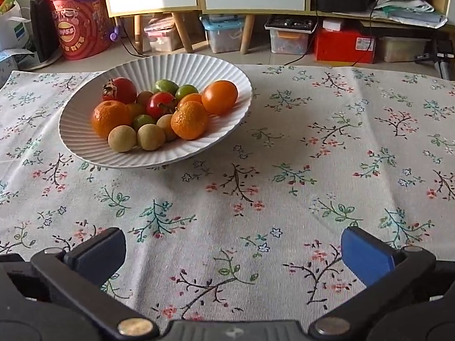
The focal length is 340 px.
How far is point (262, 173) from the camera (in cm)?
30.3
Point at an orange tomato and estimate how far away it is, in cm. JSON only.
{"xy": [219, 97], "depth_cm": 31.8}
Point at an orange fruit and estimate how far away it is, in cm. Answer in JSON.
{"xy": [189, 121], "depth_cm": 29.8}
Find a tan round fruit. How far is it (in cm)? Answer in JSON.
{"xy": [149, 135], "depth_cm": 30.1}
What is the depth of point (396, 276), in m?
0.071
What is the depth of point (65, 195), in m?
0.298
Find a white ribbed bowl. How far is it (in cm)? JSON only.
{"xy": [199, 71], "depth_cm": 39.9}
